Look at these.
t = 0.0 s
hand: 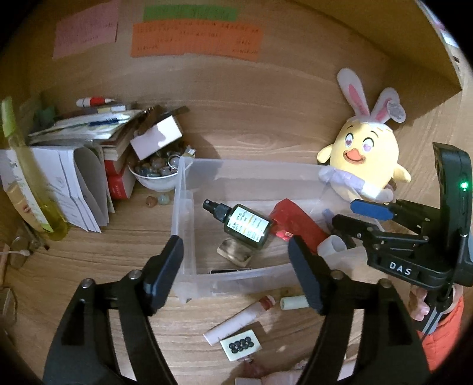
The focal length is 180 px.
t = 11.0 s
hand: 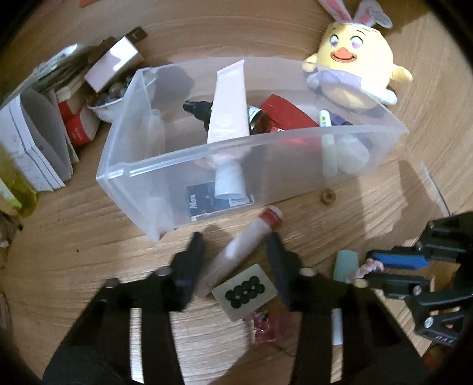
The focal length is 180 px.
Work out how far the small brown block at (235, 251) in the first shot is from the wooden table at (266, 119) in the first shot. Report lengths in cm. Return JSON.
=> {"result_cm": 24.5}
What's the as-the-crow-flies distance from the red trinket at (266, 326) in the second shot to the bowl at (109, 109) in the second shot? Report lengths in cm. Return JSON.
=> {"result_cm": 25.8}
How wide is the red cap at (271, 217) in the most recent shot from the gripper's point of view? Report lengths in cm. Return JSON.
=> {"result_cm": 1.5}
